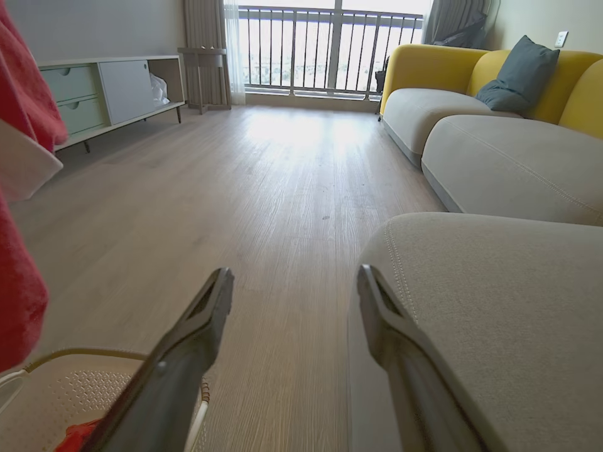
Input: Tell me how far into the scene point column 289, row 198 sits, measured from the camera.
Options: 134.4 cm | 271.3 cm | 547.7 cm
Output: 134.4 cm
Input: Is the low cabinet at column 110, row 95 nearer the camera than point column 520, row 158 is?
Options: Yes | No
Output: No
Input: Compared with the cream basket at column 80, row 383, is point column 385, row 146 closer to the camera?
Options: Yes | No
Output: No
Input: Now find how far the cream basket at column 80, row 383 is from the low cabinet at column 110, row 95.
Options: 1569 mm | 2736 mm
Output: 1569 mm
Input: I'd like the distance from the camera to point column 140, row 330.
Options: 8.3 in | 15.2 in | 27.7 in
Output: 27.7 in
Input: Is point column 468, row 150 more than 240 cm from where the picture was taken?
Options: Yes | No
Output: No
